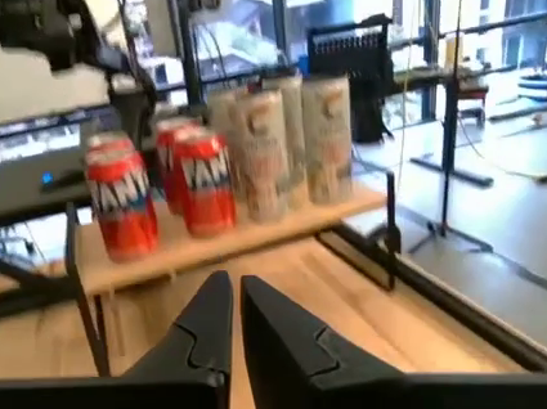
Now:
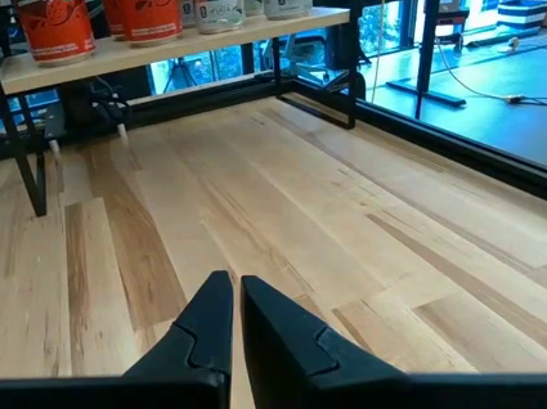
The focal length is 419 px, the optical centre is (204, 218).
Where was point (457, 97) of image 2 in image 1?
[484, 174]
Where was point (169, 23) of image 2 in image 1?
[225, 219]
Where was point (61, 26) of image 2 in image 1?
[133, 233]
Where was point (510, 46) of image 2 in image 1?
[533, 121]
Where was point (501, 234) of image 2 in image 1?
out of view
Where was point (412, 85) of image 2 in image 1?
[437, 163]
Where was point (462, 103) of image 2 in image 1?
[490, 181]
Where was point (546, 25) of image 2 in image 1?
out of view
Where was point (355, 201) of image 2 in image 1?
hidden
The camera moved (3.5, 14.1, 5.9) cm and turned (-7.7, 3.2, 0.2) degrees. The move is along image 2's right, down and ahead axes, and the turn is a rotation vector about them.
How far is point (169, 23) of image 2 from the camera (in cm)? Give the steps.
Match in image 1: (225, 219)
Lens distortion: small
Corrected for the turn = (225, 219) rotated by (7.7, -3.2, -0.2) degrees = (202, 162)
Disparity in y = 162 − 23 = 139 px
Pixels from centre = 162 − 218 = -56 px
Depth = (focal length × move down − pixels from centre × move ahead) / disparity = (419 × 14.1 − (-56) × 5.9) / 139 = (5907.9 − (-330.4)) / 139 = 6238.3 / 139 = 44.9 cm
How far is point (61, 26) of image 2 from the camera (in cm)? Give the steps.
Match in image 1: (133, 233)
Lens distortion: small
Corrected for the turn = (133, 233) rotated by (7.7, -3.2, -0.2) degrees = (108, 177)
Disparity in y = 177 − 26 = 151 px
Pixels from centre = 177 − 218 = -41 px
Depth = (focal length × move down − pixels from centre × move ahead) / disparity = (419 × 14.1 − (-41) × 5.9) / 151 = (5907.9 − (-241.9)) / 151 = 6149.8 / 151 = 40.7 cm
